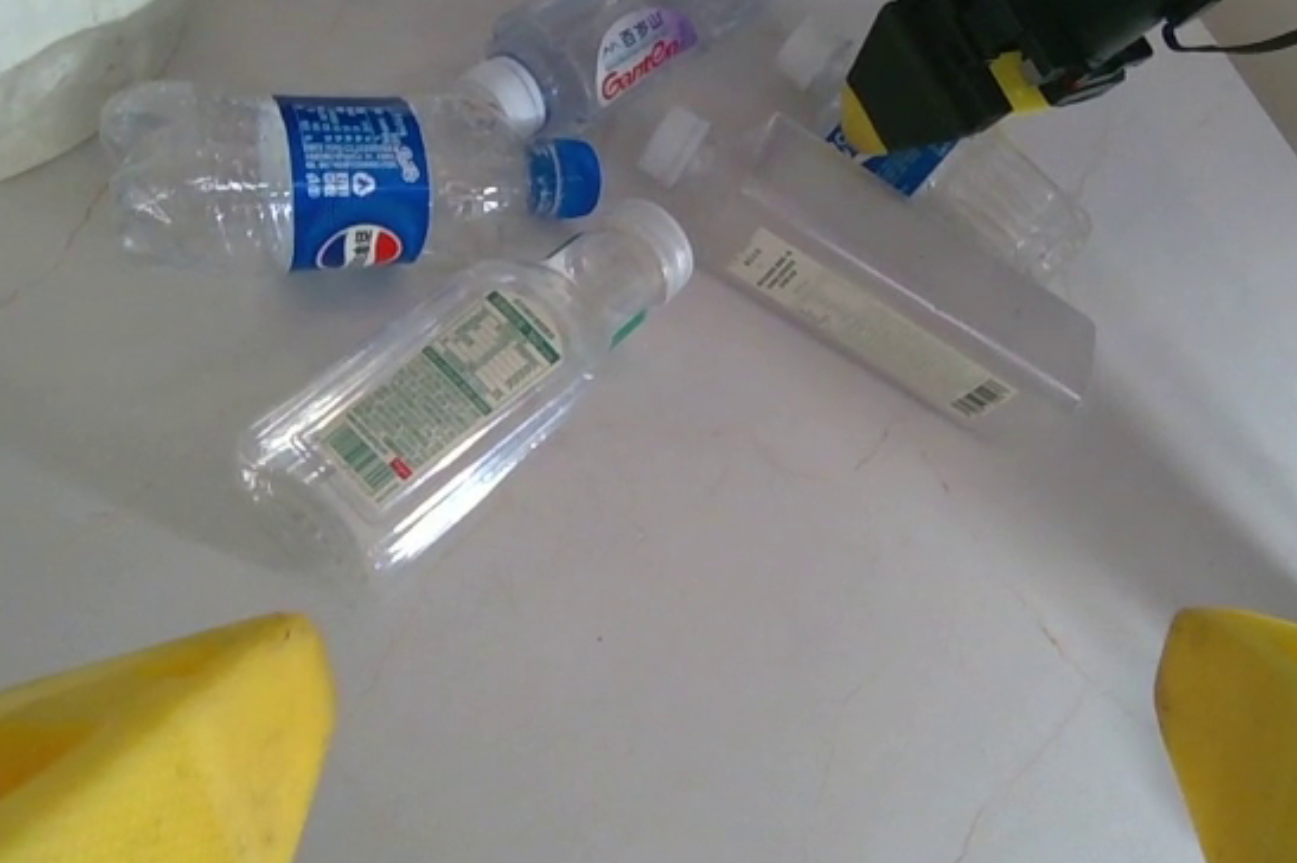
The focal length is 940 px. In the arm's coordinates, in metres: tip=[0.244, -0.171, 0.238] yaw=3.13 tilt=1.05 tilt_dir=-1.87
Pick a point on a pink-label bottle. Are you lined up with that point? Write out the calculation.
Pink-label bottle: at (643, 20)
Spot straight below the gripper: (414, 792)
Offset right in the picture ≈ 0.037 m
Offset up in the picture ≈ 0.273 m
Picture right, in the arm's axes = (cos(yaw), sin(yaw)) = (cos(3.13), sin(3.13)) = (-1.000, 0.012)
Picture up, in the arm's axes = (-sin(yaw), cos(yaw)) = (-0.012, -1.000)
Move = offset right × picture right + offset up × picture up = 0.037 × (-1.000, 0.012) + 0.273 × (-0.012, -1.000) = (-0.040, -0.273) m
Target = tip + move = (0.244, -0.171) + (-0.040, -0.273) = (0.204, -0.444) m
Distance to move = √((-0.040)² + (-0.273)²) = 0.276 m
Lined up (within 0.02 m)? 0.276 ≥ 0.02, so no
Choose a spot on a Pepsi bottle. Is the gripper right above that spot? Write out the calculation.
Pepsi bottle: at (323, 181)
Spot straight below the gripper: (414, 792)
Offset right in the picture ≈ -0.061 m
Offset up in the picture ≈ 0.161 m
Picture right, in the arm's axes = (cos(yaw), sin(yaw)) = (cos(3.13), sin(3.13)) = (-1.000, 0.012)
Picture up, in the arm's axes = (-sin(yaw), cos(yaw)) = (-0.012, -1.000)
Move = offset right × picture right + offset up × picture up = -0.061 × (-1.000, 0.012) + 0.161 × (-0.012, -1.000) = (0.059, -0.162) m
Target = tip + move = (0.244, -0.171) + (0.059, -0.162) = (0.303, -0.333) m
Distance to move = √(0.059² + (-0.162)²) = 0.172 m
Lined up (within 0.02 m)? 0.172 ≥ 0.02, so no
